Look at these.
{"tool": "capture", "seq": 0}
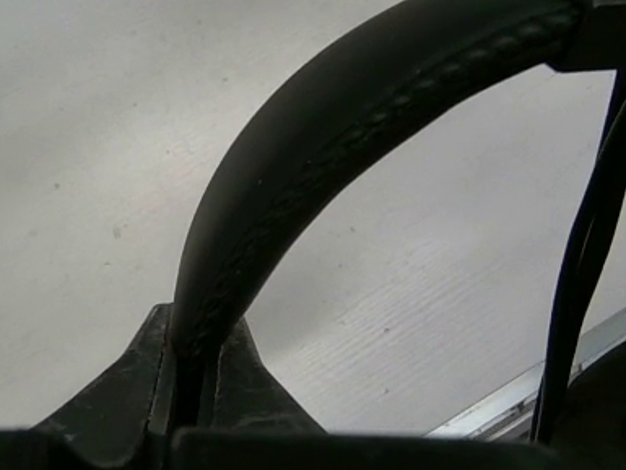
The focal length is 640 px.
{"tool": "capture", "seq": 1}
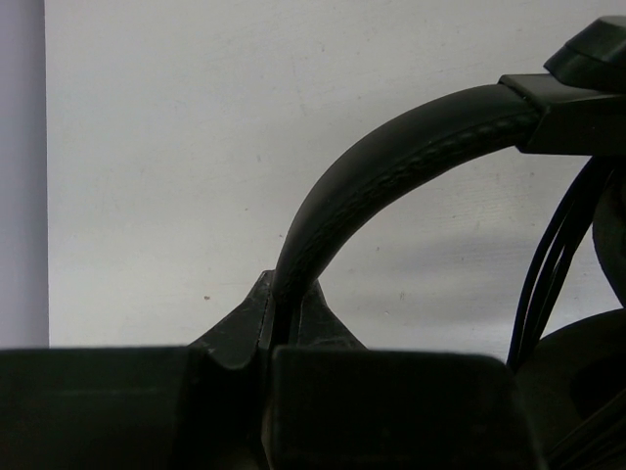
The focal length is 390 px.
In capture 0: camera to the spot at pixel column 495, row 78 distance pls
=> 0.094 m
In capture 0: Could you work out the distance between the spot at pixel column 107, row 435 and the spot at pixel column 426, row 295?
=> 0.356 m
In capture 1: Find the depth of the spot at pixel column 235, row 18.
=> 0.402 m
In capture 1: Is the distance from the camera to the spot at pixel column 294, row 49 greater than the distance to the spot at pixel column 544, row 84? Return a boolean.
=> True
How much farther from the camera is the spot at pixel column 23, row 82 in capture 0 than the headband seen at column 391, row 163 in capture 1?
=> 0.273 m
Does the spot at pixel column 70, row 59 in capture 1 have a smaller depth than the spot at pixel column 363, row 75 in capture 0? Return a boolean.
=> False
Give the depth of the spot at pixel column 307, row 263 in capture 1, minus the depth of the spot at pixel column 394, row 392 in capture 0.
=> -0.304 m
